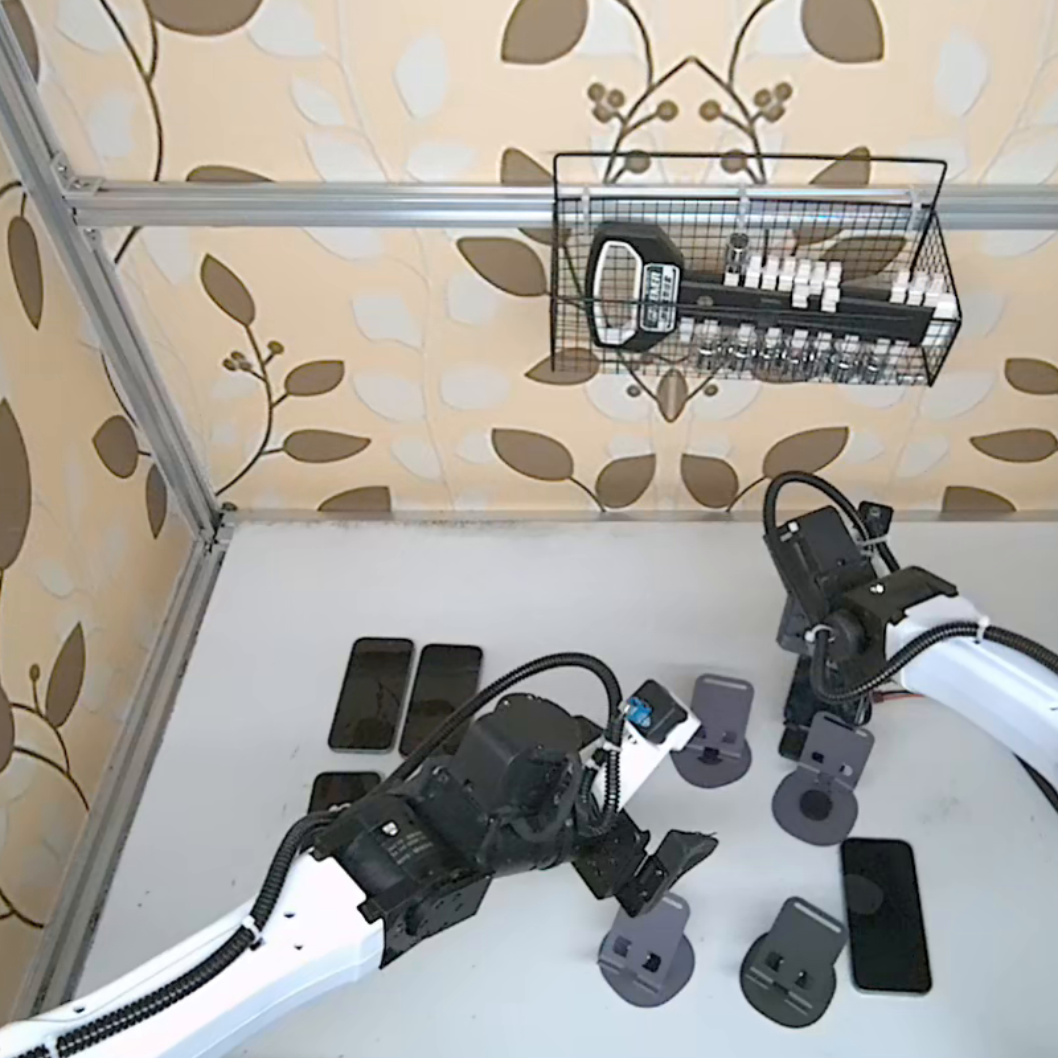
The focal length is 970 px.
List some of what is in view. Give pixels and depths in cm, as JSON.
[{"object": "black socket tool set", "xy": [642, 294], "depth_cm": 86.2}]
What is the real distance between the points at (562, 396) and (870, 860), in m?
0.609
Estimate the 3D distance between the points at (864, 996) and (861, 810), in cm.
18.7
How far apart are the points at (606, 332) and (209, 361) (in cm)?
48.8
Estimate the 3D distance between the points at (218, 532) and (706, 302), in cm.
72.7
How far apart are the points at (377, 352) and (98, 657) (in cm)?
44.3
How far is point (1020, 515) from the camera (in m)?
1.263
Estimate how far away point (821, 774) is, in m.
0.946
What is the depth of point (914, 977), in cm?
86.1
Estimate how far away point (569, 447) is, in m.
1.196
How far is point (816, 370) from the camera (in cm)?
91.0
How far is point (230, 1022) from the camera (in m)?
0.471
